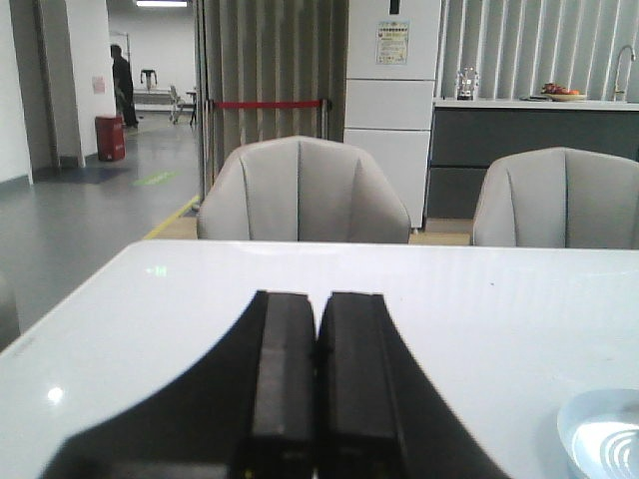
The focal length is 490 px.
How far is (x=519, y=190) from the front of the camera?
1.101m

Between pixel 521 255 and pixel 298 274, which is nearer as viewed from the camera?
pixel 298 274

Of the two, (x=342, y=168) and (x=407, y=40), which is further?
(x=407, y=40)

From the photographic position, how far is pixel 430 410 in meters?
0.077

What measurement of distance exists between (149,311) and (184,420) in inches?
24.79

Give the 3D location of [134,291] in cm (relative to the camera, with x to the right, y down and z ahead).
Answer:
(-26.9, 10.8, 71.2)

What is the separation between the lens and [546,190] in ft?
3.653

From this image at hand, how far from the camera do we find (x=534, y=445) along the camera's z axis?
429mm

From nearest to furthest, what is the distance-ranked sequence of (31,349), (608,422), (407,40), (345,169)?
(608,422), (31,349), (345,169), (407,40)

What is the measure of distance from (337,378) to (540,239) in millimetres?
1133

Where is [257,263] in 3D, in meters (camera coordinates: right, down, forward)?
(-0.107, 0.079, 0.827)

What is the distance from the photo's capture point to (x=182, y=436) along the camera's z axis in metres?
0.065

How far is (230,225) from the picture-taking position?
1.108 meters

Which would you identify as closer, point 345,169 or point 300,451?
point 300,451

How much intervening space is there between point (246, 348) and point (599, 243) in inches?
46.43

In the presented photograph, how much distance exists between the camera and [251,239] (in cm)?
116.8

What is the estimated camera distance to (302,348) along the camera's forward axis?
0.308ft

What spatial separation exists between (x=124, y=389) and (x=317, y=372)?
0.466m

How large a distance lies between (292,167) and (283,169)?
24 millimetres

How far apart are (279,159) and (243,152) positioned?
0.289 feet

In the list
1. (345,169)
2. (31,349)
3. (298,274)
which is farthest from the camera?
(345,169)

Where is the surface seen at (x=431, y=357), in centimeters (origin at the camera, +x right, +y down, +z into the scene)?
(12.7, 16.0, 56.0)

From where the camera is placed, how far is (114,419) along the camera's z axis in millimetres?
68
